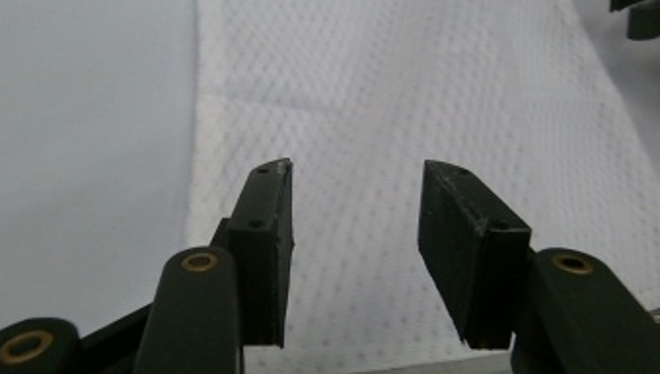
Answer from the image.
- Looking at this photo, what's the depth of pixel (36, 73)? Measure in inches. Just the number.
= 6.1
- Please determine whether pixel (514, 326) is closer to the camera than pixel (546, 131). Write 1 for yes and 0 for no.
= 1
- Pixel (569, 94) or pixel (458, 135): which one is farther away from the camera?
= pixel (569, 94)
